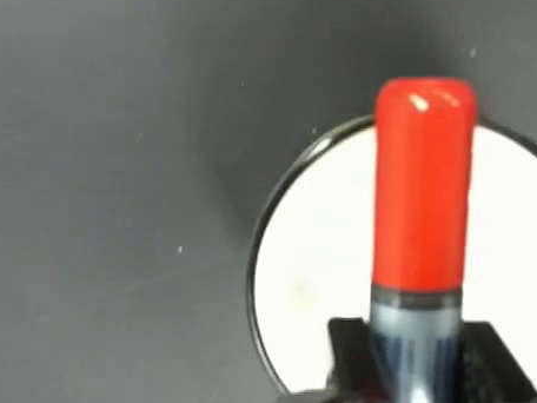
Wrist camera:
(1) The red cap: how long, in centimeters? Round it. Use a full sentence.
Solution: The longest side of the red cap is approximately 4 centimeters.
(2) The red cap is how far from the camera, in centimeters? Round it. Use a full sentence.
Solution: The camera's distance to the red cap comes out to 15 centimeters.
